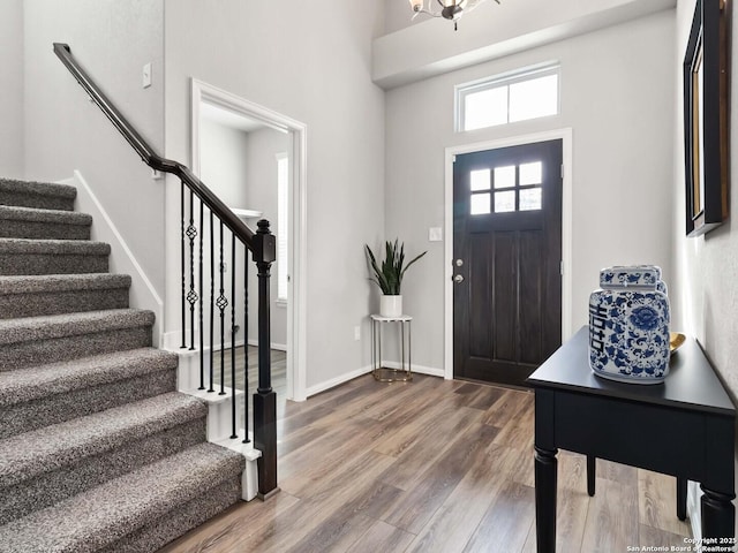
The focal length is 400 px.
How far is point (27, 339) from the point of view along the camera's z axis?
1705 mm

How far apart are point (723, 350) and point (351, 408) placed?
2.27 m

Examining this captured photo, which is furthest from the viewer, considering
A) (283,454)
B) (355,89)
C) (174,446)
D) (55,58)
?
(355,89)

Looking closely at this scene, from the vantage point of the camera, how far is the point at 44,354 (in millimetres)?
1770

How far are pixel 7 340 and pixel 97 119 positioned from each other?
1.53 m

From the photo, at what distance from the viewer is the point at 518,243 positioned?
3.24 m

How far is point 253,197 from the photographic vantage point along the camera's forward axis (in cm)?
519

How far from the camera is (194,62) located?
7.55ft

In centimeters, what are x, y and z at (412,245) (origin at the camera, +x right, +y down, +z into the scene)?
(41, -29, 379)

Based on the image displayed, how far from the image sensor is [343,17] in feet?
11.2

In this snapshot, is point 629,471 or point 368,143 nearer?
point 629,471

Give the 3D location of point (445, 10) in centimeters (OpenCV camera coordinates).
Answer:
(43, -149, 225)

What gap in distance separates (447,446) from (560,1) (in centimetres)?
312

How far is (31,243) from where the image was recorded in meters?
2.14

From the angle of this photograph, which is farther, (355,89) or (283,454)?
(355,89)

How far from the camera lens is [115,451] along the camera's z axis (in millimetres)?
1537

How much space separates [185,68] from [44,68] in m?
1.58

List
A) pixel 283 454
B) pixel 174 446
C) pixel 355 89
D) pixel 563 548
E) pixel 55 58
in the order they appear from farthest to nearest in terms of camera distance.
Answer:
1. pixel 355 89
2. pixel 55 58
3. pixel 283 454
4. pixel 174 446
5. pixel 563 548

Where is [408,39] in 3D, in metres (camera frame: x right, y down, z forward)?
(0.35, -2.09, 3.52)

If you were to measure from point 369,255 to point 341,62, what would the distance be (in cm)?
168

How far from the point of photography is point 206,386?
2.19 m

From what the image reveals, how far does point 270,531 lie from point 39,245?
192cm

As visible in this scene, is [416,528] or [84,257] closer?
[416,528]
